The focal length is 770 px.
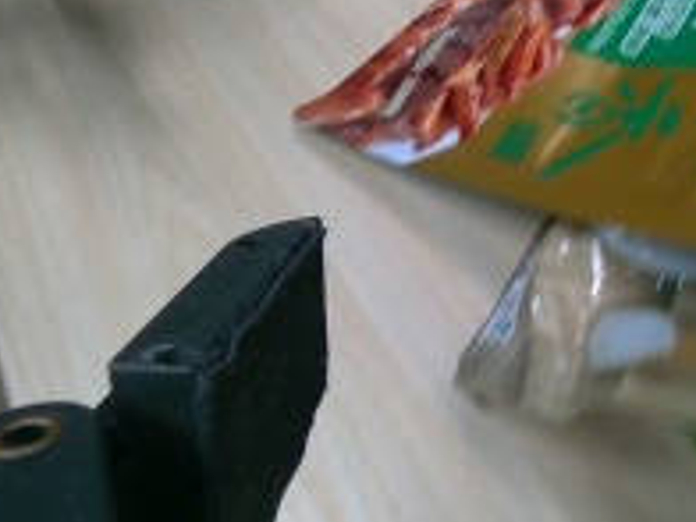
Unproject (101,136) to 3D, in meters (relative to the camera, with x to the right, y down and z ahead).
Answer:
(-0.097, -0.051, 0.332)

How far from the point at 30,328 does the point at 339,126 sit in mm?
123

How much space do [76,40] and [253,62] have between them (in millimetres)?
98

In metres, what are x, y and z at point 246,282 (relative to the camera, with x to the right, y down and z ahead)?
(-0.010, 0.002, 0.084)

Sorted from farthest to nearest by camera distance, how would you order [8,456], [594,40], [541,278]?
[594,40] → [541,278] → [8,456]

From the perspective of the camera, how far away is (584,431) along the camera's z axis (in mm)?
198

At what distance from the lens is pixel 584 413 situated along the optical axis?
0.200 m

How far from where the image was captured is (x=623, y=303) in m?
0.182

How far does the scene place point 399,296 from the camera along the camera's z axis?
0.241 metres

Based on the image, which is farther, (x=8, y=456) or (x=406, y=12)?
(x=406, y=12)

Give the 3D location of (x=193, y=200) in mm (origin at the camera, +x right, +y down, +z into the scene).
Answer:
(-54, -22, 294)

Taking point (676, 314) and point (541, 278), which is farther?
point (541, 278)

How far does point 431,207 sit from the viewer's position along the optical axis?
0.256 m

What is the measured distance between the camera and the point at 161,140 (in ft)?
1.046

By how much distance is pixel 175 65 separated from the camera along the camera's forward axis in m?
0.344

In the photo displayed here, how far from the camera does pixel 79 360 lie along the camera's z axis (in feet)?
0.882

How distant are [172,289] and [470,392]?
11.5cm

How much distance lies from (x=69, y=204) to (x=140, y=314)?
6.7cm

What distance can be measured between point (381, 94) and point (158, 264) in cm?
9.8

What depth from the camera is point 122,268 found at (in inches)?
11.29

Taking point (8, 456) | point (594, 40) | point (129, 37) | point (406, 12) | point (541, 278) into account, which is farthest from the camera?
point (129, 37)

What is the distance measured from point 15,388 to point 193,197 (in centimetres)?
8.3

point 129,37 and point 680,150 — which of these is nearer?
point 680,150
